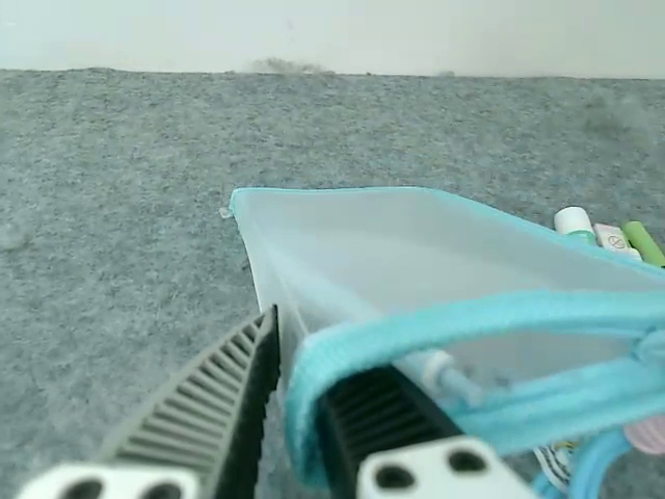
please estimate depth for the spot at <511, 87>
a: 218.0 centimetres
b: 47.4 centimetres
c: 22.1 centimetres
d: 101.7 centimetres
b

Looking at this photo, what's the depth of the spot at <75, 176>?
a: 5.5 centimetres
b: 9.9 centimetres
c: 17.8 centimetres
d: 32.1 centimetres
d

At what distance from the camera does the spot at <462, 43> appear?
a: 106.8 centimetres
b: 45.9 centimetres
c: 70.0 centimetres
b

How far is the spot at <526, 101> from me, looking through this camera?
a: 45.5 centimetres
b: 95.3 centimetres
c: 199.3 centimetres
a

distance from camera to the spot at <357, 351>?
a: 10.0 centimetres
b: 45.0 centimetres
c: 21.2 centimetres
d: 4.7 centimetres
a

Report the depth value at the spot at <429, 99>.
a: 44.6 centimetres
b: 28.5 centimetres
a

